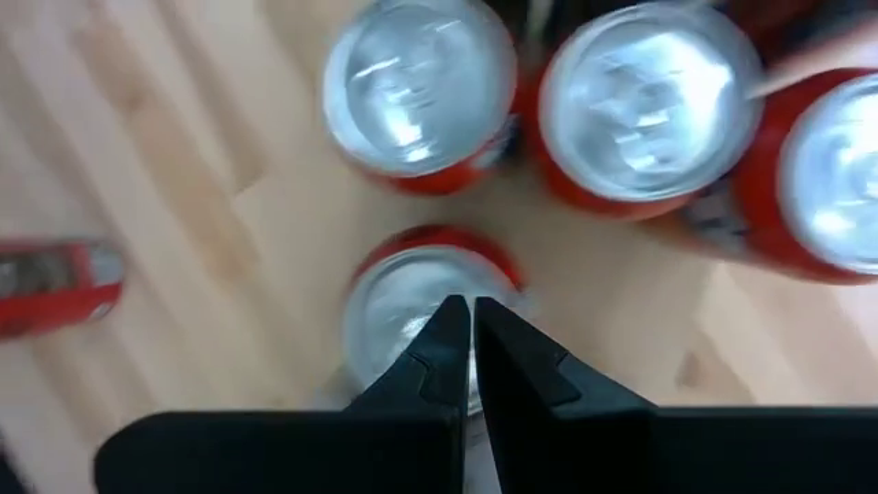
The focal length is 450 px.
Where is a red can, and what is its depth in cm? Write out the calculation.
Position in the image: (59, 275)
Edges: (61, 242), (61, 325)
Apparent size = 325 - 242 = 83 px
Real size ≈ 5.5 cm
Depth = focal length × real size / apparent size = 450 × 5.5 / 83 = 29.8 cm
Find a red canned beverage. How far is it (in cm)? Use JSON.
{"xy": [641, 111], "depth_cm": 12.6}
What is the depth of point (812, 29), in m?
0.142
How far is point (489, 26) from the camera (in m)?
0.129
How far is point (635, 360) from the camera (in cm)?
25.0
